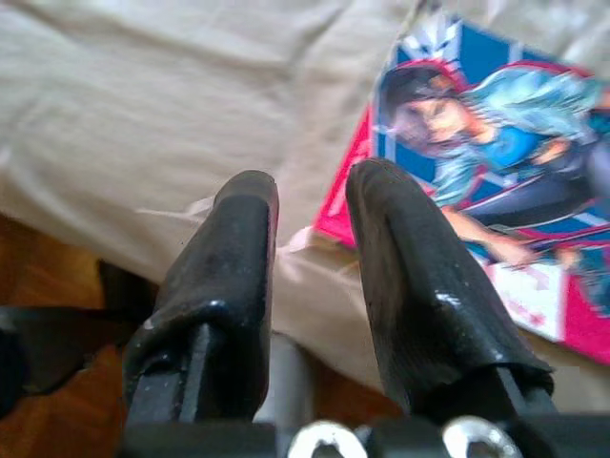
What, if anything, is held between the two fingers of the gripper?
The gripper is not holding anything between its fingers.
Is the spot at [423, 178] or is the spot at [337, 65] the farther one from the camera? Answer in a sentence.
The spot at [337, 65] is further away.
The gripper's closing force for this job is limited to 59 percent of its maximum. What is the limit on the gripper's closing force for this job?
59 percent of maximum
Estimate how far the spot at [398, 31] lies from the colourful picture book at [496, 182] in the physical scene. Tell me briefly.
Around 0.108 m.
Is it the spot at [407, 31] or the spot at [35, 146] that's closer to the camera? Answer in a sentence.
The spot at [407, 31] is nearer.
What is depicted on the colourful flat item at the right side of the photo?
It bears an illustration of a dark-haired person against a mainly blue background.
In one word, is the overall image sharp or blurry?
Blurry
Can you tell how far the colourful picture book at [496, 182] is from the camera? Answer in a sentence.
The depth is 0.185 m.
